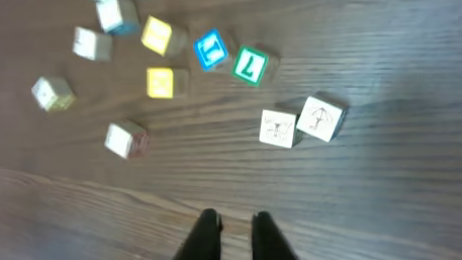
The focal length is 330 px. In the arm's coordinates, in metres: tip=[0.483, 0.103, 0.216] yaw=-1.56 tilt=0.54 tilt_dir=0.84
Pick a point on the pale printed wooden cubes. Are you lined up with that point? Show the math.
Pale printed wooden cubes: at (321, 118)
Going straight down, the gripper lands at: (344, 130)
Error right in the image ≈ -0.014 m
Error up in the image ≈ 0.013 m
Image right, in the arm's axes = (cos(yaw), sin(yaw)) = (cos(-1.56), sin(-1.56)) = (0.011, -1.000)
Image up, in the arm's axes = (-sin(yaw), cos(yaw)) = (1.000, 0.011)
Move = error right · image right + error up · image up = -0.014 · (0.011, -1.000) + 0.013 · (1.000, 0.011) = (0.013, 0.014) m
Target = tip + move = (0.483, 0.103) + (0.013, 0.014) = (0.496, 0.117) m
Length of the move = √(0.013² + 0.014²) = 0.019 m
Lined up (within 0.02 m)? 0.019 < 0.02, so yes
